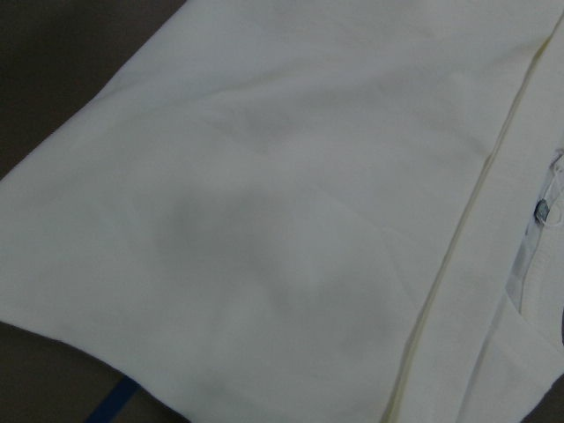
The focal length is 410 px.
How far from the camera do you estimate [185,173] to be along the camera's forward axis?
24.1 centimetres

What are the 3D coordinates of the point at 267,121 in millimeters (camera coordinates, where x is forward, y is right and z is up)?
(261, -10, 57)

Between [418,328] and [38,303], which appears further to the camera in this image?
[418,328]

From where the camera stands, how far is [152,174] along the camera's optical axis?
0.784 feet

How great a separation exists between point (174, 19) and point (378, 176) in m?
0.174

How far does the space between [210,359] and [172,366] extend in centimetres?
2.0

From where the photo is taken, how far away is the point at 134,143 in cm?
24.5

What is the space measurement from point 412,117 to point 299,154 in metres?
0.088

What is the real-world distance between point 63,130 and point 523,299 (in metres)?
0.303

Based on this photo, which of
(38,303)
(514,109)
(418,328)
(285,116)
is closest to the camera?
(38,303)

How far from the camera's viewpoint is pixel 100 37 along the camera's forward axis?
27.0cm

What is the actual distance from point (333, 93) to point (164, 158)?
0.394 feet

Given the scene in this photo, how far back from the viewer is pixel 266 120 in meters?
0.261

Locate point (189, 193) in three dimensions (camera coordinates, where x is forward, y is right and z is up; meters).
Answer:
(0.238, -0.055, 0.010)

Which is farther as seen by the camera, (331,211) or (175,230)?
(331,211)

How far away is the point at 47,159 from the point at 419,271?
0.764ft

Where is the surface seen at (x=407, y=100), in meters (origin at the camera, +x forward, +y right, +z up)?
(0.285, 0.087, 0.077)

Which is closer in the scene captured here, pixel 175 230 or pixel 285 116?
pixel 175 230

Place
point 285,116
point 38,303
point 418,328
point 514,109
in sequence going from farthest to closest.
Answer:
point 514,109 → point 285,116 → point 418,328 → point 38,303

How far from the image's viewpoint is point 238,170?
0.247 metres

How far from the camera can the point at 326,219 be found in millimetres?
251

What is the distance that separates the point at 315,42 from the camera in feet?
0.939

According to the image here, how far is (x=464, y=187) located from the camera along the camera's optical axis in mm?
275
